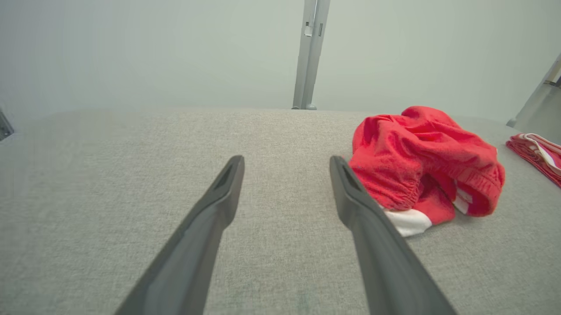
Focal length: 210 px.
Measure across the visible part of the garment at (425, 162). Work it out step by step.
Actual size ≈ 12.8 cm
Edge pixels: (410, 107), (441, 222)
Size in pixels = √((441 - 410)² + (222 - 107)²) = 119 px
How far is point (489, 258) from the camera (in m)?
0.198
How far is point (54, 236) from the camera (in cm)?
18.0
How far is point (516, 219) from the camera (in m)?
0.238
